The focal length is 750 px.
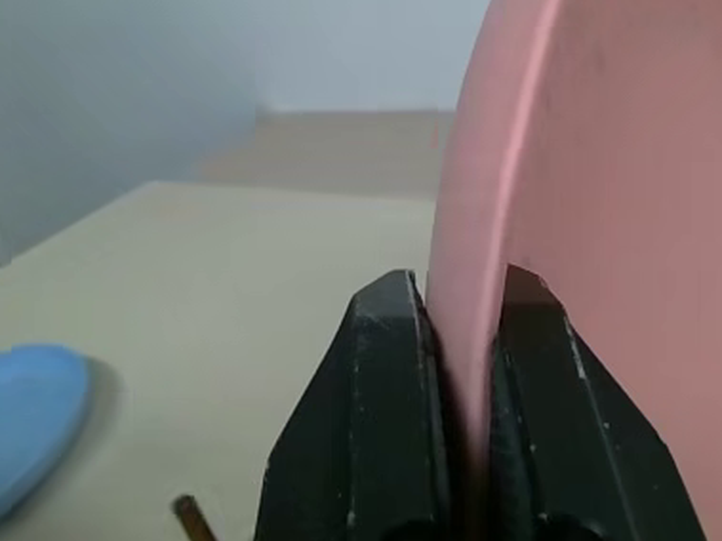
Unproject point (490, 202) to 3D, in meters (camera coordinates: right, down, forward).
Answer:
(0.012, -0.007, 0.072)

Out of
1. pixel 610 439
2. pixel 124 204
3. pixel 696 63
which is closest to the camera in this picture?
pixel 610 439

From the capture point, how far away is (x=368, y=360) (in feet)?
0.229

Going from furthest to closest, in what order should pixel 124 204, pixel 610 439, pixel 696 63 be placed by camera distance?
pixel 124 204 > pixel 696 63 > pixel 610 439

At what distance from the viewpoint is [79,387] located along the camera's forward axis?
479 millimetres

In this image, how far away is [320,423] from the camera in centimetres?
6.7

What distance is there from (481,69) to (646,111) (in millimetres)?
72

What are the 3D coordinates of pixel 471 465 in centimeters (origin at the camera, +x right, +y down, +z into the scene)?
(1.0, 1.8, 7.0)

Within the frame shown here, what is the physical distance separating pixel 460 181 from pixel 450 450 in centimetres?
2.7

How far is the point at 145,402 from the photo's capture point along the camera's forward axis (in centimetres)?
46.7

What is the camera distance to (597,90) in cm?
12.5

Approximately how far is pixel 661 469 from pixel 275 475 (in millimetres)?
33

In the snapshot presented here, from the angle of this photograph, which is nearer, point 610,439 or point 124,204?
point 610,439

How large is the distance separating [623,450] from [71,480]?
41.4cm

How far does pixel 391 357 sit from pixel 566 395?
1.6cm

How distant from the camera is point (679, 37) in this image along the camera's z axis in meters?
0.144

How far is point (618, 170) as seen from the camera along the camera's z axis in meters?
0.131

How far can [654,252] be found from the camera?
0.475 ft

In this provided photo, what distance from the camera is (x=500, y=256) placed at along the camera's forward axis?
0.072 metres

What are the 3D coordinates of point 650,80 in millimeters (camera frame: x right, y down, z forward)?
(54, -36, 139)

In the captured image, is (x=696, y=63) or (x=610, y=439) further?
(x=696, y=63)

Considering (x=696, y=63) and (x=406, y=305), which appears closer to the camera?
(x=406, y=305)

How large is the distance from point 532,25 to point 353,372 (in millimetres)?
38
